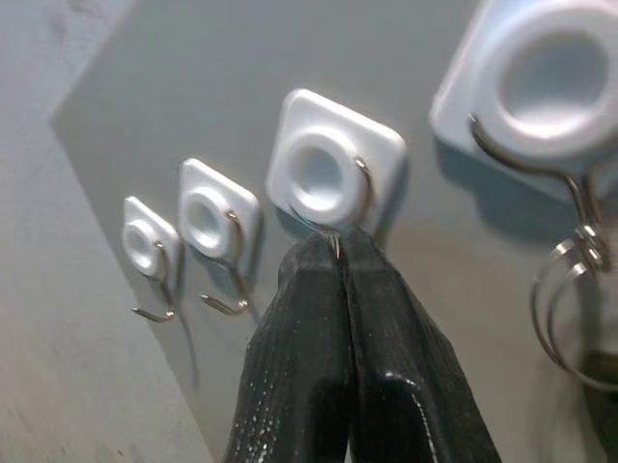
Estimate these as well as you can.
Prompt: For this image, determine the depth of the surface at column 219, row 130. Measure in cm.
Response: around 14.6 cm

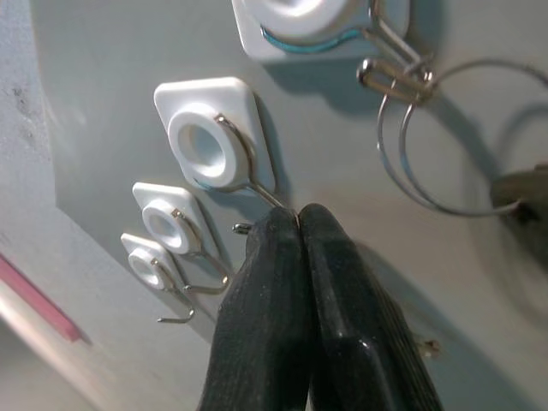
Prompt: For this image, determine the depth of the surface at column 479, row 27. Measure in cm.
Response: around 6.6 cm

